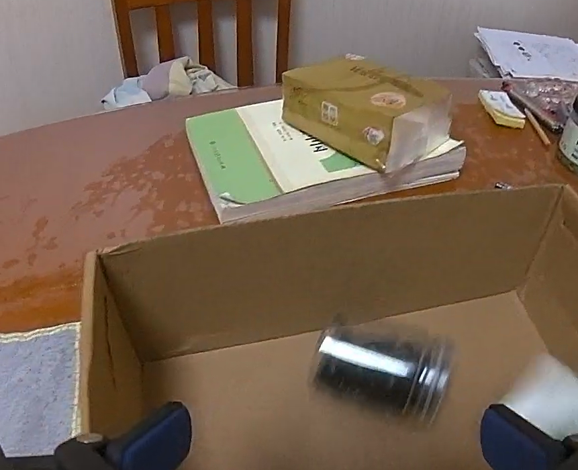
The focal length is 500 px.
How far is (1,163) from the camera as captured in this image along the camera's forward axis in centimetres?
49.3

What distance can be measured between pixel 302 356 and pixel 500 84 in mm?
518

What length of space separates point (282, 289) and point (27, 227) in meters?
0.270

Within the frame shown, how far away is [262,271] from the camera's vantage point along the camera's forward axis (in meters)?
0.276

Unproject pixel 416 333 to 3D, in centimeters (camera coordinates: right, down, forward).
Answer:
(8.6, 6.6, 32.7)

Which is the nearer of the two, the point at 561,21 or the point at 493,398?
the point at 493,398

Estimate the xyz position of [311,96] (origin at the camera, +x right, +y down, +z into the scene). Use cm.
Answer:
(1.8, -12.3, 43.3)

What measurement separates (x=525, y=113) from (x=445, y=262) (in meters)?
0.367

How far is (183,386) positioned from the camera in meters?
0.297

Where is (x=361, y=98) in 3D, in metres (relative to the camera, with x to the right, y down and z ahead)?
(0.059, -0.115, 0.406)

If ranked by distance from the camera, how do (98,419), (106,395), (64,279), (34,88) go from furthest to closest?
(34,88) → (64,279) → (106,395) → (98,419)

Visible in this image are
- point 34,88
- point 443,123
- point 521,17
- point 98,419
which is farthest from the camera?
point 521,17

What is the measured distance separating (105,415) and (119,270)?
0.263ft

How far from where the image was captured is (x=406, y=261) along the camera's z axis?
0.980ft

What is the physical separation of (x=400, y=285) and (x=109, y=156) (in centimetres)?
33.2

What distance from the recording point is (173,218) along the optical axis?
0.420 meters

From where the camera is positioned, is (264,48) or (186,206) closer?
(186,206)

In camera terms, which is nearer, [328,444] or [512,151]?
[328,444]

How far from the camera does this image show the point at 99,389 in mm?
196

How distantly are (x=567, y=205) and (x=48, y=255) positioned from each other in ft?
1.295

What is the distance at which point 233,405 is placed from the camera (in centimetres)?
28.9

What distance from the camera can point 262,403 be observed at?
29.0 centimetres

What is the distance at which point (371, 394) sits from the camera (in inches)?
10.76
